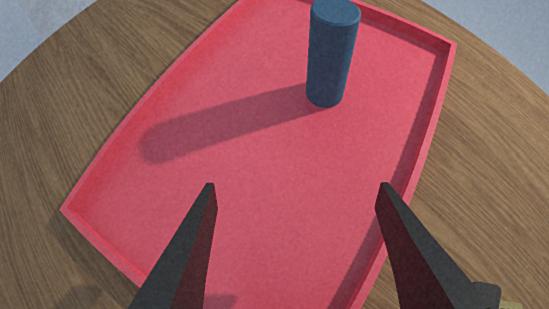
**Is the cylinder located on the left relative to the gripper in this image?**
Nope.

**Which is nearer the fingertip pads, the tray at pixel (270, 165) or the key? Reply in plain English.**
It would be the tray.

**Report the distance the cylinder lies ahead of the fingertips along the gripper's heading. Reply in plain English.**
I'd say 72mm.

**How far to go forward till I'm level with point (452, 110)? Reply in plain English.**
105mm more.

